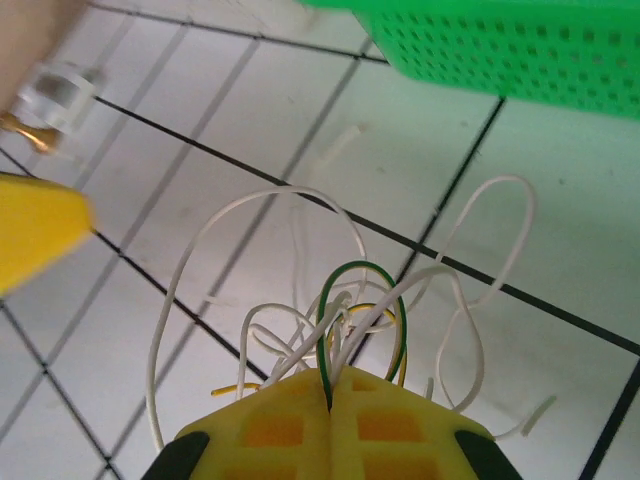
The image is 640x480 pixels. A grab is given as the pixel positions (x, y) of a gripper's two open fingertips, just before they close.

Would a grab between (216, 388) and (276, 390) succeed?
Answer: No

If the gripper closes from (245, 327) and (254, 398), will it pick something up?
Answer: No

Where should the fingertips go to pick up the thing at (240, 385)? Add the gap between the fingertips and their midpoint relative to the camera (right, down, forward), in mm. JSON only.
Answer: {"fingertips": [[225, 367], [273, 370]], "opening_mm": 31, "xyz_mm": [-39, 68, 216]}

